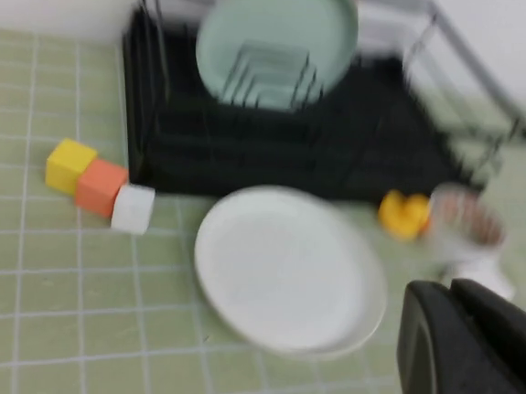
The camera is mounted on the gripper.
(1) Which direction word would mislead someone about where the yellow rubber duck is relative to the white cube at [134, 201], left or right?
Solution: left
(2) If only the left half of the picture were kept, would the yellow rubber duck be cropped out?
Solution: yes
